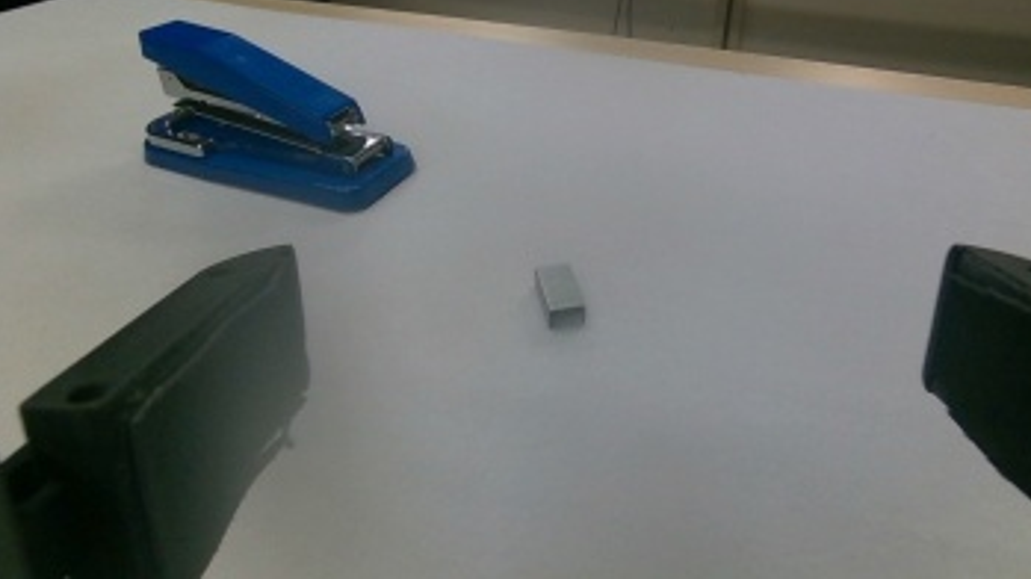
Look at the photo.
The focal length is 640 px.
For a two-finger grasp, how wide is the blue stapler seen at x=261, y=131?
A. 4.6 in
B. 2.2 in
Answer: B
